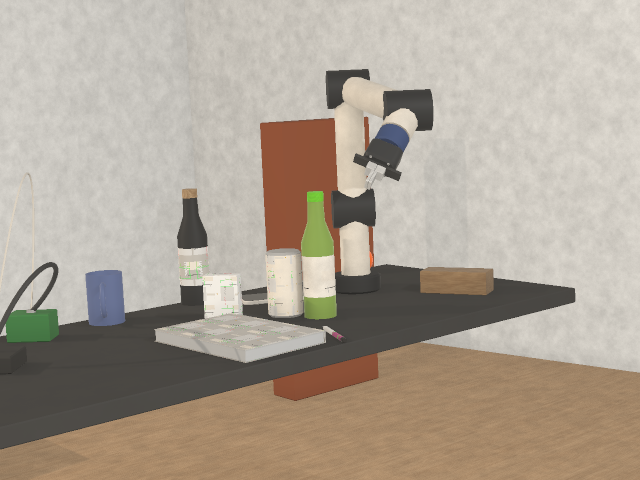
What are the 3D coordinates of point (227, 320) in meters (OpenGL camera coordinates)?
(-0.163, -0.141, -1.953)

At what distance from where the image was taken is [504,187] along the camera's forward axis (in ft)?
15.136

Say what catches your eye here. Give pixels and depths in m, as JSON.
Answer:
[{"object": "block", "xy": [457, 280], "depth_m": 2.206}, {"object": "can", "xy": [284, 283], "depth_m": 2.042}]

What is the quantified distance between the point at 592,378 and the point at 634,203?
690mm

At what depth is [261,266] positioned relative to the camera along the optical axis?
5598 millimetres

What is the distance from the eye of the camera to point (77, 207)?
527.2 centimetres

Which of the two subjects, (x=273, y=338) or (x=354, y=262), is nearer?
(x=273, y=338)

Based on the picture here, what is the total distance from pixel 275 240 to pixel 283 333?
7.516 ft

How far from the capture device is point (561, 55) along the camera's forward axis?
14.325 ft

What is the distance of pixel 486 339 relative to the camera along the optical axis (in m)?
4.770

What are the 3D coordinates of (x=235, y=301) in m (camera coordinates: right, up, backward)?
(-0.153, -0.112, -2.016)

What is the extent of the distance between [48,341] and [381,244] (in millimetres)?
3228

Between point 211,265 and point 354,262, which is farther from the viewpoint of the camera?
point 211,265

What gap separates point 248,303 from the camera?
219.5 centimetres

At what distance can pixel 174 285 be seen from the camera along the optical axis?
576.5 cm

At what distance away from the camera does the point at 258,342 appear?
176.9 cm

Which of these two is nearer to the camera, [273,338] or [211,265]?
[273,338]

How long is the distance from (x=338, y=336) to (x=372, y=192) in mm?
493
